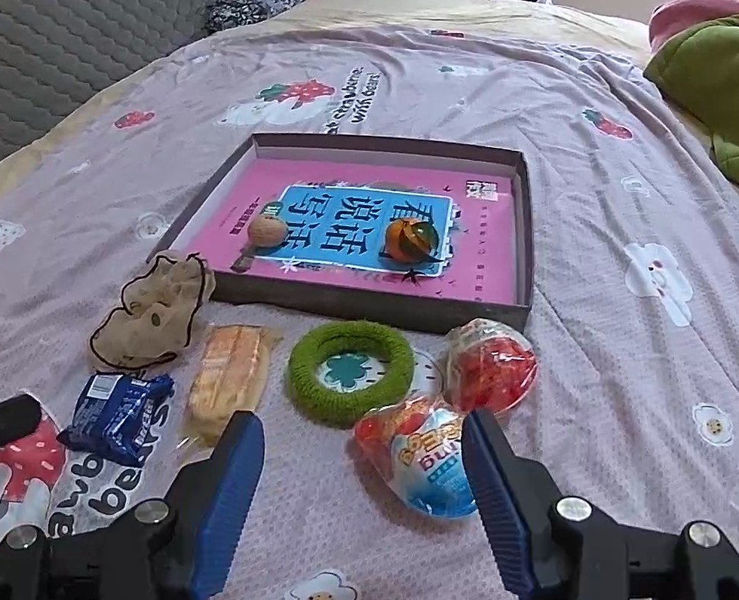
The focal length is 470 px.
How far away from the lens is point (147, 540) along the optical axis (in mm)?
66

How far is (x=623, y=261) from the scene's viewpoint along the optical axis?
358 mm

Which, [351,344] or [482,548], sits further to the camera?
[351,344]

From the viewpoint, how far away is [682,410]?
0.808 feet

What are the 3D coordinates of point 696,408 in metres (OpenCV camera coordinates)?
(0.217, 0.072, 0.246)

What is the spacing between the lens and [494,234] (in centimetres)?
38.9

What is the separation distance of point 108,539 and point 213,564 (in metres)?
0.020

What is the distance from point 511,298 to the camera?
1.101 ft

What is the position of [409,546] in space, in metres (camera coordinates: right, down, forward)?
(0.020, 0.123, 0.207)

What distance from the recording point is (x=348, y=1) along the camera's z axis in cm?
126.6

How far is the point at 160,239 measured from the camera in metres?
0.367

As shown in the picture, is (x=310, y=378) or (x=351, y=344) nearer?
(x=310, y=378)

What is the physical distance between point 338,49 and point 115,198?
1.745ft

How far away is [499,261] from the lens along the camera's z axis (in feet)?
1.198

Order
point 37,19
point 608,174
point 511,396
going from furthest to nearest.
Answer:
point 37,19 > point 608,174 > point 511,396

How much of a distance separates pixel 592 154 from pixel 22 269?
64.7cm

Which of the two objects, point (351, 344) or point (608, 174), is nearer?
point (351, 344)

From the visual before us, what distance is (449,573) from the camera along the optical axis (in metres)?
0.196

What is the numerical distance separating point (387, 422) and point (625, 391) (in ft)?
0.531

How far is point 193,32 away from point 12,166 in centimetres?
77.4

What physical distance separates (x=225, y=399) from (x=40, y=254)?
322 mm

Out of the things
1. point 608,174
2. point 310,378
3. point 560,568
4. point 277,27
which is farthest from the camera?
point 277,27

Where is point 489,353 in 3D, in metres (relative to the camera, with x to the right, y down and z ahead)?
(0.065, 0.029, 0.246)
